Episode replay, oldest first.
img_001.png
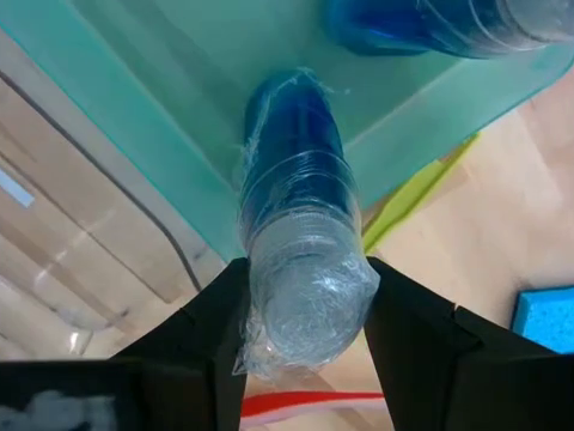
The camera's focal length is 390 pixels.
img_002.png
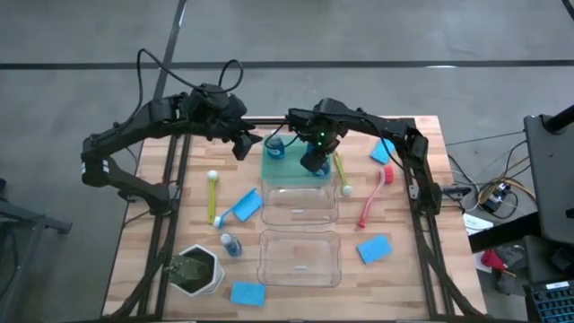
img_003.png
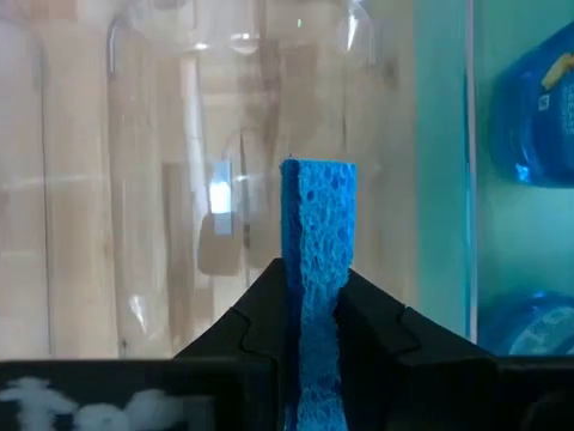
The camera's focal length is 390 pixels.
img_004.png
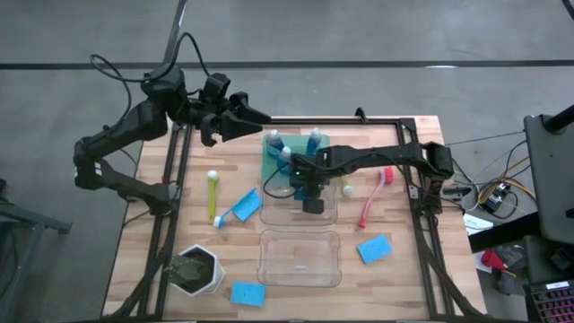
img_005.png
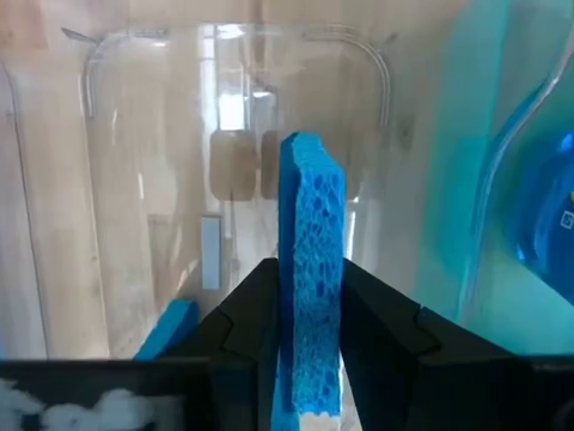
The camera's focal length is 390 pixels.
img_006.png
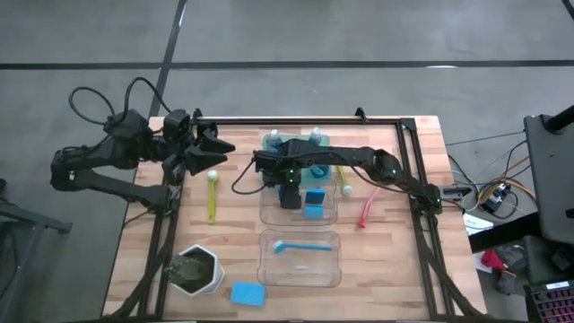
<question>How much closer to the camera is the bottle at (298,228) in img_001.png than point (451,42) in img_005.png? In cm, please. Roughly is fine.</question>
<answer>8 cm</answer>
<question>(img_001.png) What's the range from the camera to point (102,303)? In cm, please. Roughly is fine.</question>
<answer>~28 cm</answer>
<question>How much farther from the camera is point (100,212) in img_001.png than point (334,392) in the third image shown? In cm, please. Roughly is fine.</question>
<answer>16 cm</answer>
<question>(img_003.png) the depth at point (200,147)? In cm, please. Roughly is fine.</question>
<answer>~21 cm</answer>
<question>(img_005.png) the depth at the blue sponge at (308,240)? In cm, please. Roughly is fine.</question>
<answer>~8 cm</answer>
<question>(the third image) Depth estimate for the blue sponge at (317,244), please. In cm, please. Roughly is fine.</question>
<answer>~8 cm</answer>
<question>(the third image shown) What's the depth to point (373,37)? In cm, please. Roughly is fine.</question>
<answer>~21 cm</answer>
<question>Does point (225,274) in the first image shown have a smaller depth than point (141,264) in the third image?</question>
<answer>yes</answer>
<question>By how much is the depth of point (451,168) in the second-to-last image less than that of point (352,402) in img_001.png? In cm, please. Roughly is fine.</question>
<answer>13 cm</answer>
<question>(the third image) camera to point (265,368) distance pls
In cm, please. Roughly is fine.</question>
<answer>~5 cm</answer>
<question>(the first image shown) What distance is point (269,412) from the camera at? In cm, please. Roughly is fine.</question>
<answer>~31 cm</answer>
